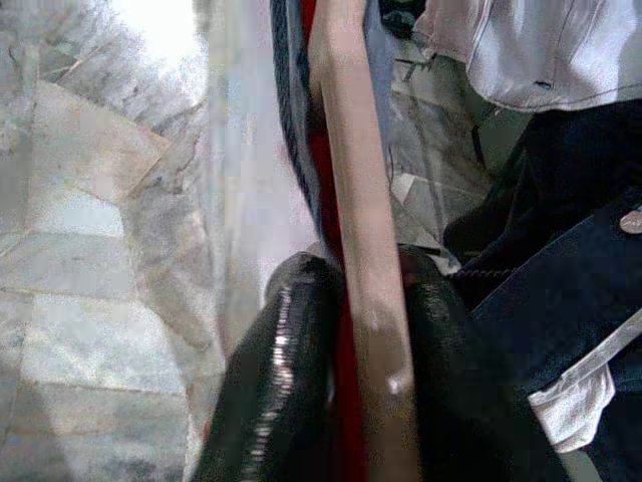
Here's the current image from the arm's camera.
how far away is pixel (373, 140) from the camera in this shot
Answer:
It's roughly 6.9 cm from the lens.
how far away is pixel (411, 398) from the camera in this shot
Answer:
It's roughly 6.2 cm from the lens.
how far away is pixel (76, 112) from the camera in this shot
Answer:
It's roughly 91.4 cm from the lens.
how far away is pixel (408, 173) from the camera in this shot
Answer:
It's roughly 109.2 cm from the lens.
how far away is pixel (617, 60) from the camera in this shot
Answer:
It's roughly 23.4 cm from the lens.
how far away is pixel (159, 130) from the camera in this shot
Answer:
It's roughly 95.5 cm from the lens.
